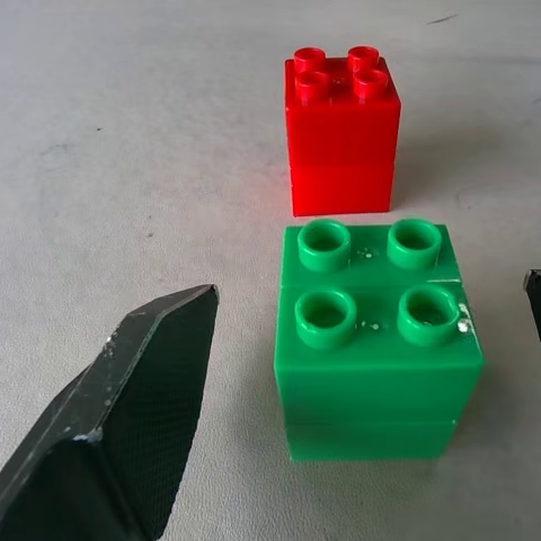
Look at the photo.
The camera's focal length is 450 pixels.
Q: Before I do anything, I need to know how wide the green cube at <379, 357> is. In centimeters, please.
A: 3.2
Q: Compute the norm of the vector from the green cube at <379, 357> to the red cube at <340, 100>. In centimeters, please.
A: 7.3
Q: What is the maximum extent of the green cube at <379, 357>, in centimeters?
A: 4.6
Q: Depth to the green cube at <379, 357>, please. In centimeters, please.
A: 7.0
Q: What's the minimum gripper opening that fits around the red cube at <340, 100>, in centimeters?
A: 2.9
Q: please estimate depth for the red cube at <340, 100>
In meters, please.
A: 0.115
